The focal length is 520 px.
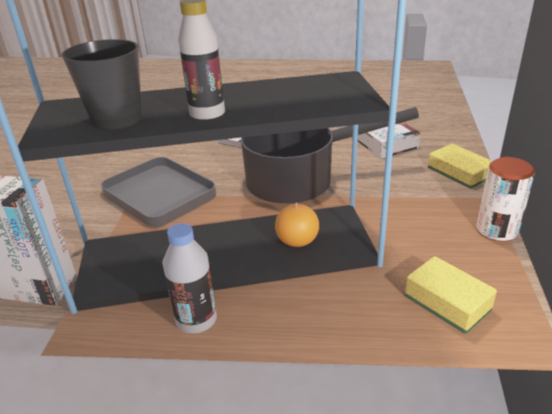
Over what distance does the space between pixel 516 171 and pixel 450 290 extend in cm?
22.6

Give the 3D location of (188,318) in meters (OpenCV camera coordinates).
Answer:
(-0.114, 0.145, 0.687)

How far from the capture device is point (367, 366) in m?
1.680

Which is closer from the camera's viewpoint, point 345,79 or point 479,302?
point 479,302

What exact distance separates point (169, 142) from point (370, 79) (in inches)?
37.67

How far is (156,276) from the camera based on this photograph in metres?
0.780

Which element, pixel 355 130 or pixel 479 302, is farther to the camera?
pixel 355 130

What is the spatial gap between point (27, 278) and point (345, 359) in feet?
1.476

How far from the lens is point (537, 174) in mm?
1364

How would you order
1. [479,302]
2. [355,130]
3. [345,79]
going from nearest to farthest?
1. [479,302]
2. [345,79]
3. [355,130]

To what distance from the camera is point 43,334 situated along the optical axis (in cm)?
187.4

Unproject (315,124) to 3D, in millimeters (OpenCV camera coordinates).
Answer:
(49, -102, 651)

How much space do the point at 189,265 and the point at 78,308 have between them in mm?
212

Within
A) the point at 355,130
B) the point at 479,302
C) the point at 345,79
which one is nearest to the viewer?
the point at 479,302

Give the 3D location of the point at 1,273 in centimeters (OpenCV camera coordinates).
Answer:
(-38.4, 9.3, 74.5)

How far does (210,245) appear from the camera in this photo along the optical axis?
0.836 m

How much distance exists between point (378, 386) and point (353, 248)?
96.3 cm

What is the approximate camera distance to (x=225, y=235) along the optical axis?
0.857m

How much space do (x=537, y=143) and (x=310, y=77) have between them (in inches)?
34.84

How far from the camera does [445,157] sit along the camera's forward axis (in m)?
1.003

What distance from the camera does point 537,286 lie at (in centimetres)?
74.3

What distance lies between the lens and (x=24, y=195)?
67.9 centimetres
